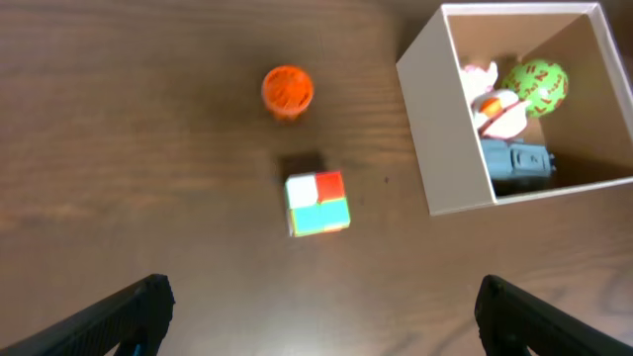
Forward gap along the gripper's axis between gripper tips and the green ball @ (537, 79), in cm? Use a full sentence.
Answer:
The gripper's remaining advance to be level with the green ball @ (537, 79) is 29.2 centimetres.
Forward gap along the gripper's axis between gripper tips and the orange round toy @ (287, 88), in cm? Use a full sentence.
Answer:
The gripper's remaining advance to be level with the orange round toy @ (287, 88) is 26.7 centimetres.
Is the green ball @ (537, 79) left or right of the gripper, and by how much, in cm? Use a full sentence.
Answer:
The left-right offset of the green ball @ (537, 79) with respect to the end effector is 24.0 centimetres to the right.
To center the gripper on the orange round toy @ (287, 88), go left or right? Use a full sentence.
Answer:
The side of the gripper that the orange round toy @ (287, 88) is on is the left.
